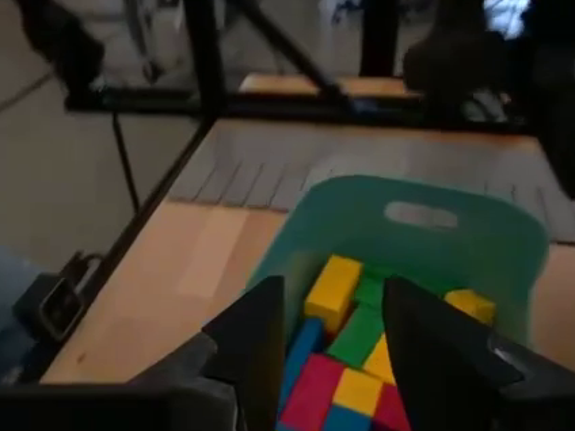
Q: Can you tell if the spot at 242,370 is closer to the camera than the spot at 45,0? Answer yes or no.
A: Yes
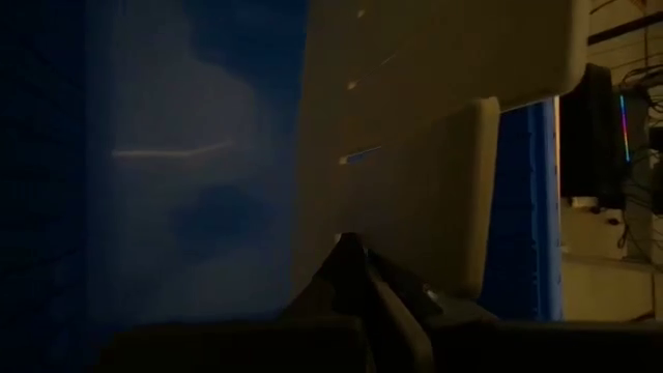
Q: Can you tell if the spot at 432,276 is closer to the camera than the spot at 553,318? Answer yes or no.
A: Yes
